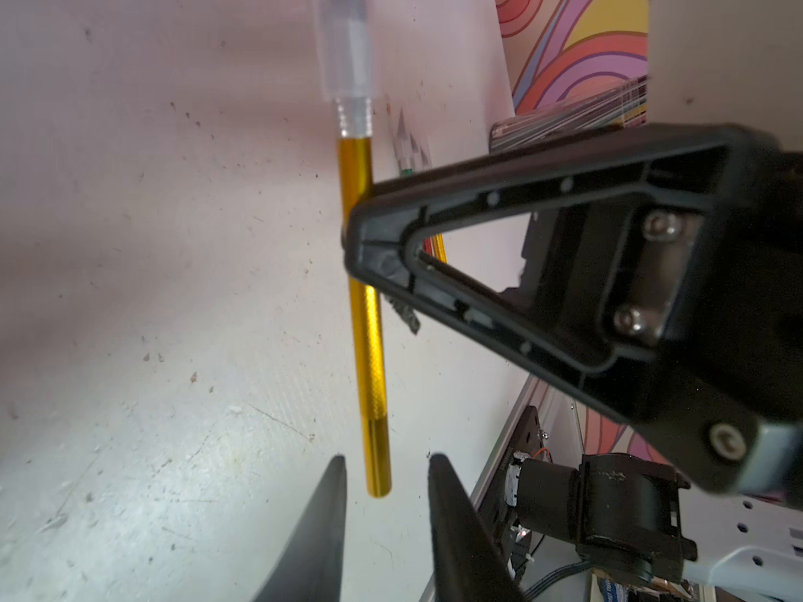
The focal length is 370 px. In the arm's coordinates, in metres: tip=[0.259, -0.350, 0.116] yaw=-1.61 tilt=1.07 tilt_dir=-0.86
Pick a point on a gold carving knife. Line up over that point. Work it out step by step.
Gold carving knife: at (366, 344)
Spot straight below the gripper: (196, 423)
Offset right in the picture ≈ -0.005 m (measured parallel to the ground, though from here the point appears right of the landing spot)
Offset up in the picture ≈ 0.032 m
Picture right, in the arm's axes = (cos(yaw), sin(yaw)) = (cos(-1.61), sin(-1.61)) = (-0.039, -0.999)
Picture up, in the arm's axes = (-sin(yaw), cos(yaw)) = (0.999, -0.039)
Move = offset right · picture right + offset up · picture up = -0.005 · (-0.039, -0.999) + 0.032 · (0.999, -0.039) = (0.032, 0.004) m
New position = tip + move = (0.259, -0.350) + (0.032, 0.004) = (0.291, -0.346) m
Length of the move = √(0.032² + 0.004²) = 0.032 m
Lined up before moving (within 0.02 m)? 0.032 ≥ 0.02, so no
